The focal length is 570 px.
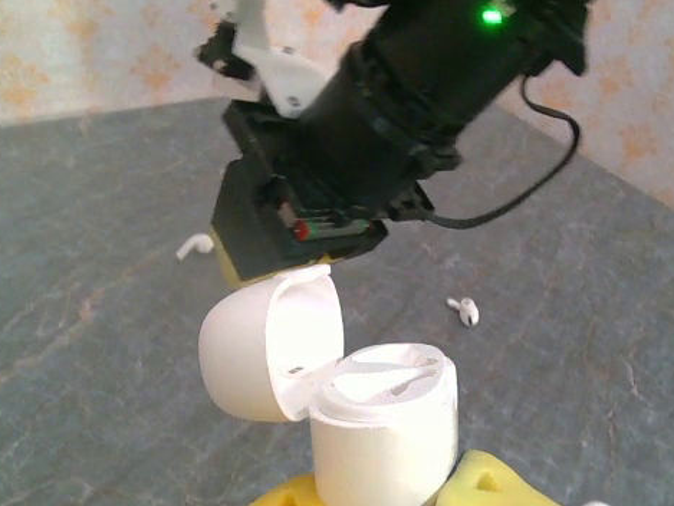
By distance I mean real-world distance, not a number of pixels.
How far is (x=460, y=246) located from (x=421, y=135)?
0.336m

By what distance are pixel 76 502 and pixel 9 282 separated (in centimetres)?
18.8

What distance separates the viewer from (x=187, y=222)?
508 mm

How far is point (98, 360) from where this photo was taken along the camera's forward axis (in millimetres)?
378

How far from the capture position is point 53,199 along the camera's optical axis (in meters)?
0.503

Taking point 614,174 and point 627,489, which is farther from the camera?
point 614,174

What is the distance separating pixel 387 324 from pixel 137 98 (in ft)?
1.352

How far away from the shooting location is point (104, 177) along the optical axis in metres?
0.540

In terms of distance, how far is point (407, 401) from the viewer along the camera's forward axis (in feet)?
0.240

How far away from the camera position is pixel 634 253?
1.929 feet

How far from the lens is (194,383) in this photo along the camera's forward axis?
375 millimetres

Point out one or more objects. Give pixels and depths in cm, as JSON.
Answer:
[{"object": "white charging case", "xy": [378, 446], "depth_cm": 7.1}]

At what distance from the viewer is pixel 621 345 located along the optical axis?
470 millimetres

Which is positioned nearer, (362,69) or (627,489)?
(362,69)

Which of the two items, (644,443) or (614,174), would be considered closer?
(644,443)

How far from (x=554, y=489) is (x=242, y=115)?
0.975 feet

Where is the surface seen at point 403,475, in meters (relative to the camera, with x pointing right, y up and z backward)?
(0.009, -0.029, -0.072)

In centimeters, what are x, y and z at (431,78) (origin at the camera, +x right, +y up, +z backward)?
(3.5, 6.4, -21.0)
